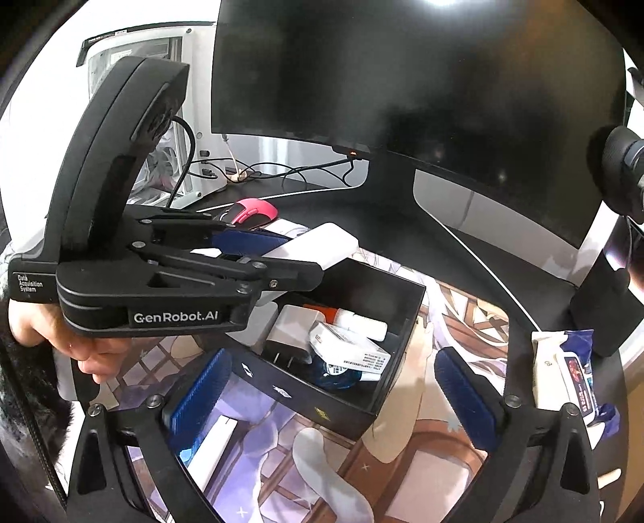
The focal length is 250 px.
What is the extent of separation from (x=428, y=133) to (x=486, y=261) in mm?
242

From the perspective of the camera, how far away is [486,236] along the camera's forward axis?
0.413m

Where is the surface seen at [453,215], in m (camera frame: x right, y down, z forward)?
(0.232, -0.125, 0.427)

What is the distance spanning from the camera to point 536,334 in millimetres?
216

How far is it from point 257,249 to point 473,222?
0.414m

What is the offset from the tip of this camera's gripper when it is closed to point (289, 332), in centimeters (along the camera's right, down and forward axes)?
(-3.8, 0.8, 7.3)

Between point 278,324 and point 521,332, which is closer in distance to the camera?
point 278,324

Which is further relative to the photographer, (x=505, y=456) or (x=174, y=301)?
(x=174, y=301)

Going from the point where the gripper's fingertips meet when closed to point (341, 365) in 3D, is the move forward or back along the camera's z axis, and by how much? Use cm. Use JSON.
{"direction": "forward", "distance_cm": 4.3}

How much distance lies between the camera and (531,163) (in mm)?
171

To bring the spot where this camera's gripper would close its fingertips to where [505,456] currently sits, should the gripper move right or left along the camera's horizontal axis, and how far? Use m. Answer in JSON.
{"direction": "right", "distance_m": 0.044}

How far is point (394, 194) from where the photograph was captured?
43.0cm

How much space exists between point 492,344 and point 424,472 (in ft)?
0.534

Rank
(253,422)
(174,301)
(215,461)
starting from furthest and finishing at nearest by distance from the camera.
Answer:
(253,422), (215,461), (174,301)

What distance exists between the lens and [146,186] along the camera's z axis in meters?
0.440

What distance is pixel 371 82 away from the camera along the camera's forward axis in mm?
210

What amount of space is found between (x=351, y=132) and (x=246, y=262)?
234 mm

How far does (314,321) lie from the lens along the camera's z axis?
21.2 cm

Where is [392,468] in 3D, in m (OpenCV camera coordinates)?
(0.045, 0.143, 0.144)

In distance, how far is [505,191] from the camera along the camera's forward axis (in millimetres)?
205

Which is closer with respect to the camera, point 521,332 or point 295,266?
point 295,266

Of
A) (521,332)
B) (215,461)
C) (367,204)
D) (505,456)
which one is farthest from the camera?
(367,204)

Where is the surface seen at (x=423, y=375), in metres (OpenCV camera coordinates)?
(0.084, 0.089, 0.207)

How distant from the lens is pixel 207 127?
38.0 cm

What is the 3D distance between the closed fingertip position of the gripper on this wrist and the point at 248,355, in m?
0.057

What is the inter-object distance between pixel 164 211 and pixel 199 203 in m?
0.365

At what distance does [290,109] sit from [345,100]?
0.284ft
